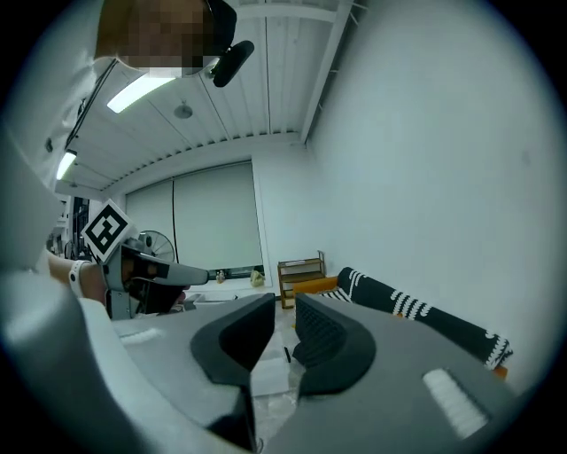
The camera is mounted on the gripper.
Determine whether pixel (175, 162) or pixel (353, 135) is closer to the camera.
pixel (353, 135)
distance camera pixel (353, 113)
94 centimeters
Pixel (359, 268) and pixel (227, 203): how much farther off is the second one?
107 centimeters
How far is pixel (227, 203) located from pixel (359, 268)?
225 centimeters
distance camera pixel (346, 239)
146 centimeters
What's the camera depth reading for pixel (291, 236)?
216 centimeters
